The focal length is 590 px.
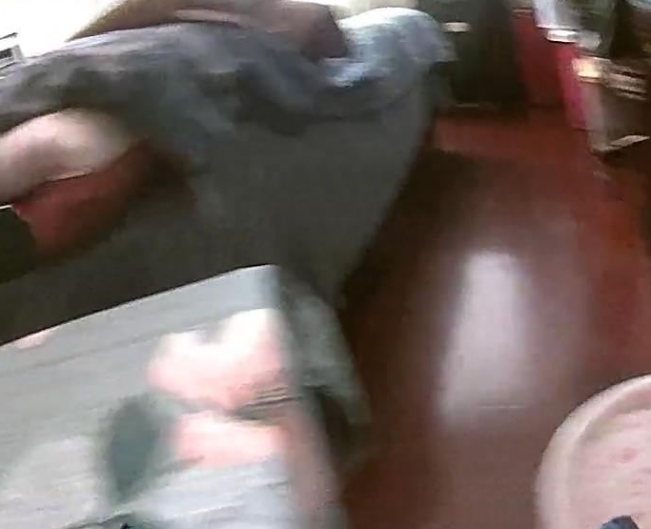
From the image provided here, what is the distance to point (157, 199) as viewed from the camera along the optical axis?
68.8cm

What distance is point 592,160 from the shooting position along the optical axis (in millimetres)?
1969

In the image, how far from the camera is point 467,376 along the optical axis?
1118 millimetres

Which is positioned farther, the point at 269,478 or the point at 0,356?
the point at 0,356

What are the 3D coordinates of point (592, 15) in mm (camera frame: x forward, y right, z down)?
(1510, 762, -773)

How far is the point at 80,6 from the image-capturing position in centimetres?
320.2

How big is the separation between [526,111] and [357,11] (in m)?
1.026

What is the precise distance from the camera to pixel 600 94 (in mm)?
1816

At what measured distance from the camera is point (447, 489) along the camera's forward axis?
88.4 cm

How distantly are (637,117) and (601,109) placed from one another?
12.8 centimetres

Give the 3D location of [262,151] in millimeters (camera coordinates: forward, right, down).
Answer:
(889, -97, -175)

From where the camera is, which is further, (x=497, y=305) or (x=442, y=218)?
(x=442, y=218)

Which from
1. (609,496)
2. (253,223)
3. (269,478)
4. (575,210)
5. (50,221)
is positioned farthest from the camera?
(575,210)

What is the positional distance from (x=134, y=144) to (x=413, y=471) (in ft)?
2.210

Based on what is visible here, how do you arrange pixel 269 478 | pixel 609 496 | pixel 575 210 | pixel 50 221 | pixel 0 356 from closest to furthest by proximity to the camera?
1. pixel 269 478
2. pixel 609 496
3. pixel 0 356
4. pixel 50 221
5. pixel 575 210

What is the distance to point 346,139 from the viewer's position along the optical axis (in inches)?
48.24

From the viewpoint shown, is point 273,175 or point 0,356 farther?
point 273,175

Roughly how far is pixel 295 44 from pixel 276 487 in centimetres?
87.2

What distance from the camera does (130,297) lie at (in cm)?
67.0

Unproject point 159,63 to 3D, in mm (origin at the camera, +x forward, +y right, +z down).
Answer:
(620, -188, -231)

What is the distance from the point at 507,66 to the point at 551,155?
2.305 feet

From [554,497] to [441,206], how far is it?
160.6 centimetres

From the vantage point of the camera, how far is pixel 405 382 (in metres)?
1.140
